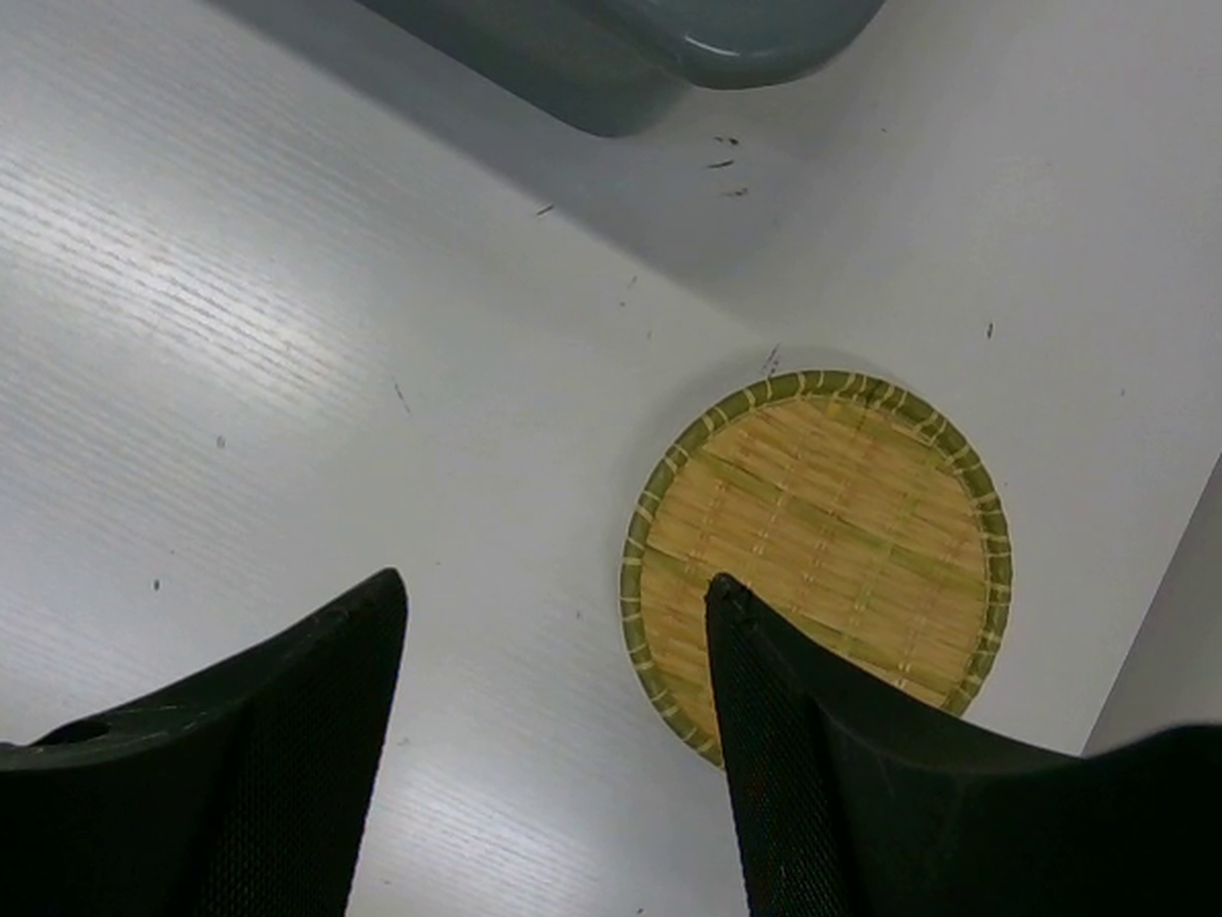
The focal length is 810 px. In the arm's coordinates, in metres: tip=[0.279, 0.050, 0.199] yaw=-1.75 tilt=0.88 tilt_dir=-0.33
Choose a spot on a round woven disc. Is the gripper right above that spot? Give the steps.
Round woven disc: pixel (819, 486)
Where the gripper would land: (493, 528)
Gap right in the image ≈ 0.139 m
Gap up in the image ≈ 0.017 m
Image right, in the arm's axes = (cos(yaw), sin(yaw)) = (cos(-1.75), sin(-1.75)) = (-0.178, -0.984)
Image up, in the arm's axes = (-sin(yaw), cos(yaw)) = (0.984, -0.178)
Move = gap right * image right + gap up * image up = 0.139 * (-0.178, -0.984) + 0.017 * (0.984, -0.178) = (-0.008, -0.140) m
Goal = tip + move = (0.279, 0.050) + (-0.008, -0.140) = (0.271, -0.090) m
Length of the move = sqrt((-0.008)^2 + (-0.140)^2) = 0.140 m
Lined up (within 0.02 m)? 0.140 >= 0.02, so no
